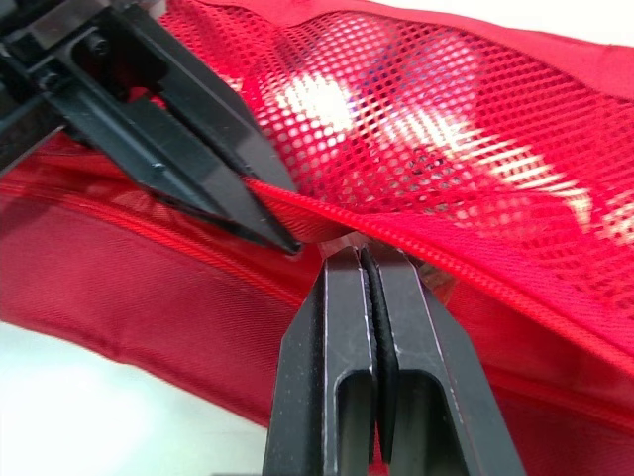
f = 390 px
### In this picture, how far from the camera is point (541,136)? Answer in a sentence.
The camera depth at point (541,136) is 128 millimeters.

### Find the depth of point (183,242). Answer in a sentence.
Point (183,242) appears at a camera distance of 115 millimeters.

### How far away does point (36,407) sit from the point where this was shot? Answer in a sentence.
Point (36,407) lies at roughly 106 millimeters from the camera.

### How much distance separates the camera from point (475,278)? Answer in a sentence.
Point (475,278) sits 76 millimeters from the camera.

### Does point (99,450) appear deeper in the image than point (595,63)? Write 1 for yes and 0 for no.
0

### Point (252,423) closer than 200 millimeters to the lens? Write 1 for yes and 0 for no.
1

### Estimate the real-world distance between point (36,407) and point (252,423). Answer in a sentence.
distance from point (36,407) to point (252,423) is roughly 61 millimeters

